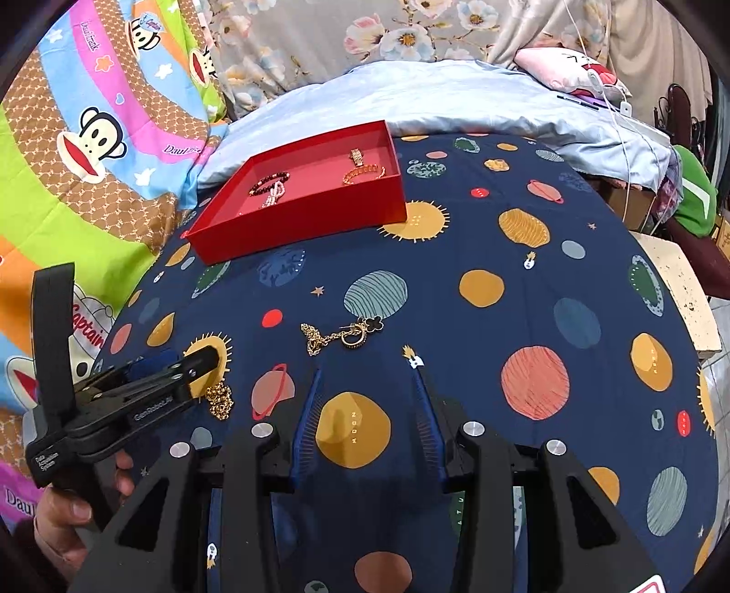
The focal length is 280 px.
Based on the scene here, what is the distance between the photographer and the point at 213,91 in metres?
0.722

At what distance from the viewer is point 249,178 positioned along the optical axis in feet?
1.343

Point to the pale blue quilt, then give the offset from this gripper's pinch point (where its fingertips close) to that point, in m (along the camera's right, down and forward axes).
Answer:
(433, 96), offset (0.160, -0.543, 0.397)

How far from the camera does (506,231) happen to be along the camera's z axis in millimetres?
229

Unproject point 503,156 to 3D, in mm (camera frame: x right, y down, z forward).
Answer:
(196, -216, 330)

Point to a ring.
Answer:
[356,344]

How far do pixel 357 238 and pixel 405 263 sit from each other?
0.060 metres

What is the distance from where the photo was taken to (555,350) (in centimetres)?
15.4

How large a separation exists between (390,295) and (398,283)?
1.4 cm

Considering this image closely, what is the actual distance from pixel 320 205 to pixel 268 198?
14.3 centimetres

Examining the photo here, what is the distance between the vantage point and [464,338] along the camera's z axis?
0.176 meters

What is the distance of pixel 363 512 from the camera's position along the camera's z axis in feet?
0.404

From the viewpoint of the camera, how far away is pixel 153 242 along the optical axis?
39.5 centimetres

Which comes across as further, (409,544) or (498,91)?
(498,91)

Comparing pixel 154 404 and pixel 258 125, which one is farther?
pixel 258 125

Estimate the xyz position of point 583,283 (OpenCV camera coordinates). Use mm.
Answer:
(174, -19, 177)

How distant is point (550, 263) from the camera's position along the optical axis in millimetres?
197

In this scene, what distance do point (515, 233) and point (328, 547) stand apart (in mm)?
276

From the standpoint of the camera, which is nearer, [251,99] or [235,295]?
[235,295]
